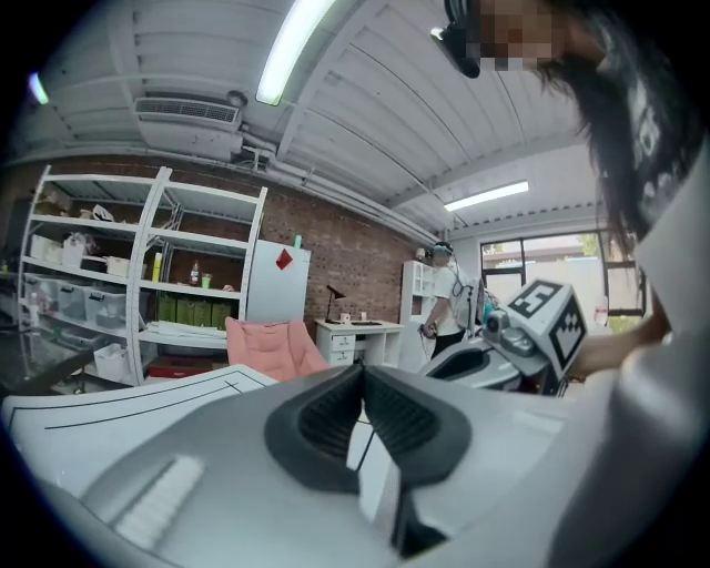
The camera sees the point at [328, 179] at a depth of 2.44 meters.
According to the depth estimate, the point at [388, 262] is 3.27 meters from the camera.
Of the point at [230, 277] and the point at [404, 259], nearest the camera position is the point at [230, 277].
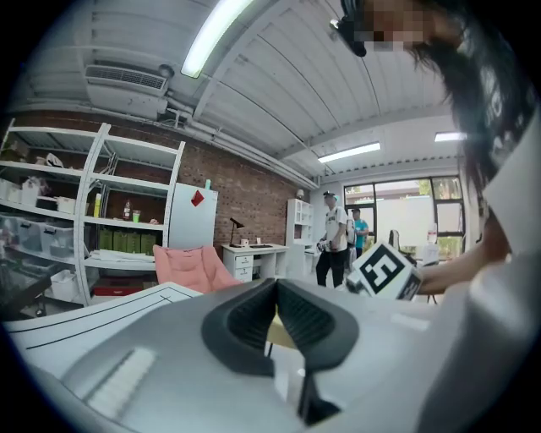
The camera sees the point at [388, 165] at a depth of 2.75 meters.
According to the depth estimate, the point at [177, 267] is 0.97 meters from the camera.
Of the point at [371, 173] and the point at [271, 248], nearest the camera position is the point at [271, 248].
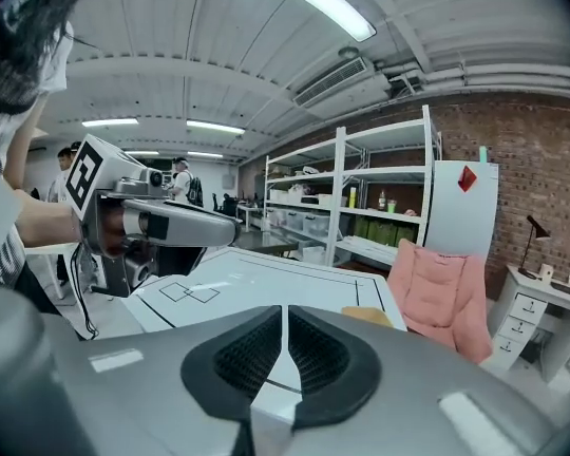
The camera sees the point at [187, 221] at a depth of 0.12 meters.
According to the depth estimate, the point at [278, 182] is 3.10 meters from the camera.
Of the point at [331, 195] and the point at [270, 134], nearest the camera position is the point at [331, 195].
